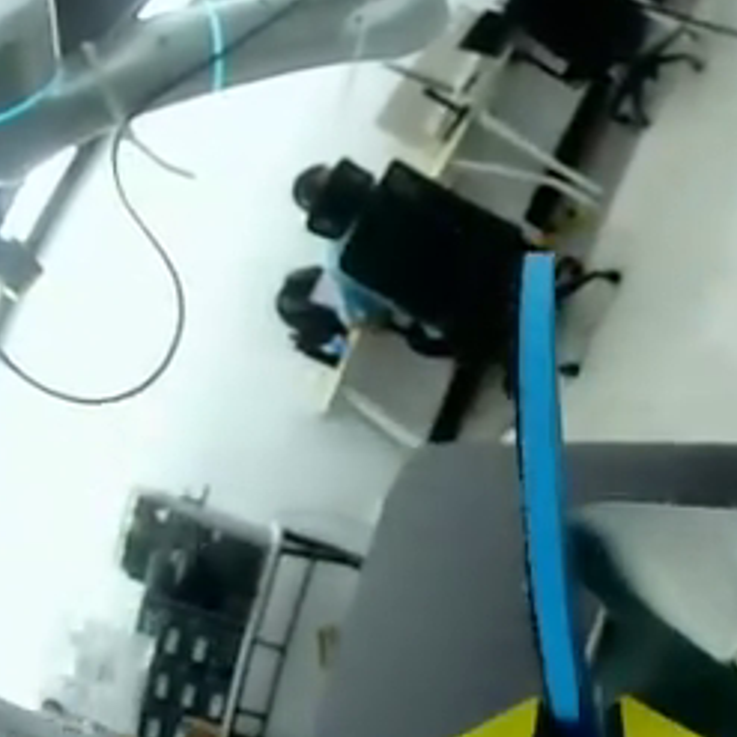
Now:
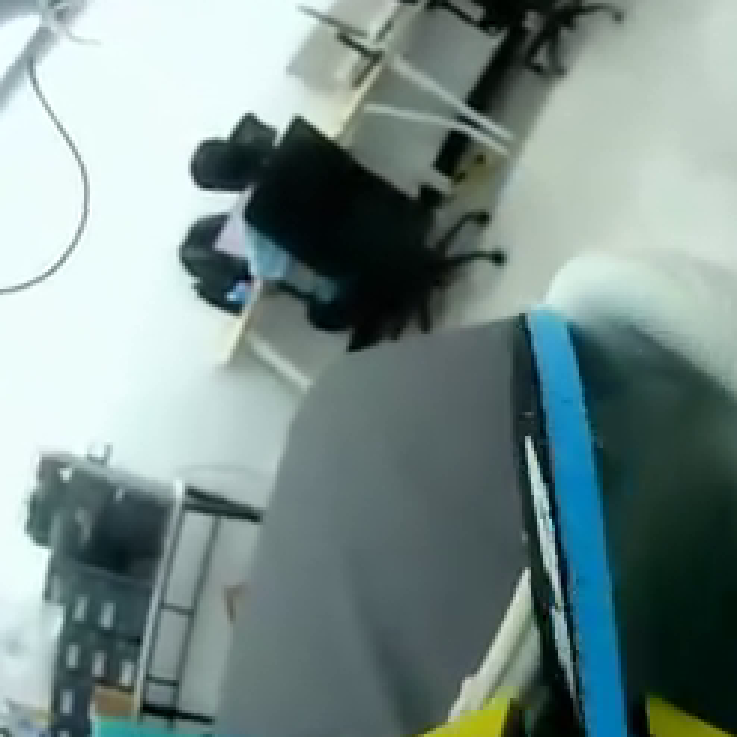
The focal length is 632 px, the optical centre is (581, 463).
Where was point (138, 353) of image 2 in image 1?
[236, 400]
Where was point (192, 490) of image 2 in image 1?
[289, 534]
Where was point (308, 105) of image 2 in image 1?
[403, 153]
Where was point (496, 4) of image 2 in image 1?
[578, 57]
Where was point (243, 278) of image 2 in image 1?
[339, 331]
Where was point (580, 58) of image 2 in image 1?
[663, 109]
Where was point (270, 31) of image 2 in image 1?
[355, 86]
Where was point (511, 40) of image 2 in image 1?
[595, 91]
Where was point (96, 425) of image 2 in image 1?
[192, 469]
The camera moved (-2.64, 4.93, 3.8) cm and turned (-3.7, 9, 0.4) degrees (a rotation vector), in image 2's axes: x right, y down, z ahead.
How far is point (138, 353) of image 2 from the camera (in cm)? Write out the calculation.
Match in image 1: (236, 400)
Lens distortion: too large to triangulate
Estimated depth ≈ 224.7 cm
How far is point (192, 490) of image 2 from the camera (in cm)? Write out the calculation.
Match in image 1: (289, 534)
Lens distortion: too large to triangulate
Estimated depth ≈ 238.8 cm
